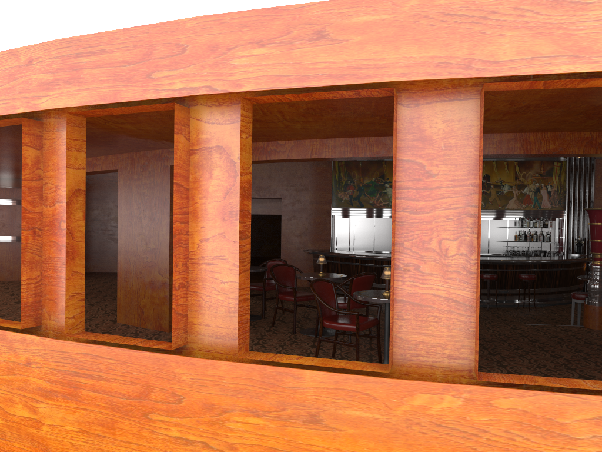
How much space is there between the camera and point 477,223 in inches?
105

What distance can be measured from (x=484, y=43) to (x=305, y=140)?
3181mm

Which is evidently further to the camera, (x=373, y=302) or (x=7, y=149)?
(x=373, y=302)

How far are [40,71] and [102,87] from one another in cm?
55

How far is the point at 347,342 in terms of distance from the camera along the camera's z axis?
4.78 metres

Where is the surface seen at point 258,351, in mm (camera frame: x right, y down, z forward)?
(-454, 1253, 5549)

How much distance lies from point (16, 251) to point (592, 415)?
11.9 m

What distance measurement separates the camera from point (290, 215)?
573 inches

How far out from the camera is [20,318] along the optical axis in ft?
23.5

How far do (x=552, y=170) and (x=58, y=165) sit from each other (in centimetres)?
1343

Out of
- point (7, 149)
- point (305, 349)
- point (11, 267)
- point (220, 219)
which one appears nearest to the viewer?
point (220, 219)

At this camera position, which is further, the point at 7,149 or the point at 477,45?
the point at 7,149

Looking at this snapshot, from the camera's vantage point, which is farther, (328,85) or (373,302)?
(373,302)

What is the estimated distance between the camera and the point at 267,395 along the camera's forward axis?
2785mm

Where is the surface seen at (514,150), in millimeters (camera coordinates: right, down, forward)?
(2026, -779, 4942)

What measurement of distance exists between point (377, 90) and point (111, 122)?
2946 millimetres

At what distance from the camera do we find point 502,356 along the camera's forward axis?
548 centimetres

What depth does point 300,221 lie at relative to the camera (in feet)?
47.7

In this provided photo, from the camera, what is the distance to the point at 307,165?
14472 millimetres

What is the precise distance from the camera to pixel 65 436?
330 centimetres

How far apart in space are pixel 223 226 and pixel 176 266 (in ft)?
1.19

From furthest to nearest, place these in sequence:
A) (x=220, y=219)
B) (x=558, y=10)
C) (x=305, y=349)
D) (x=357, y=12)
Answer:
(x=305, y=349), (x=220, y=219), (x=357, y=12), (x=558, y=10)

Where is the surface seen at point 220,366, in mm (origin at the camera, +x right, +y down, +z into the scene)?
(-445, 735, 2870)
